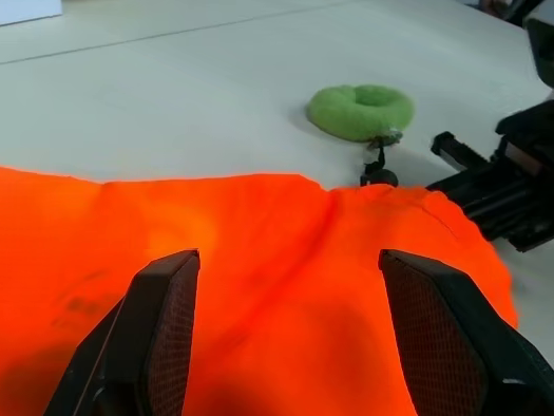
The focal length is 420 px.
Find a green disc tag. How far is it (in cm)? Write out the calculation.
Position in the image: (362, 109)
Opposite edges: (305, 111), (412, 115)
Apparent size = sqrt((412 - 305)^2 + (115 - 111)^2) = 107 px
Real size: about 7.6 cm
Depth = focal length * real size / apparent size = 420 * 7.6 / 107 = 29.8 cm
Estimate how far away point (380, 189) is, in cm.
17.7
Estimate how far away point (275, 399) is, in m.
0.097
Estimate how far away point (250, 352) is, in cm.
10.6
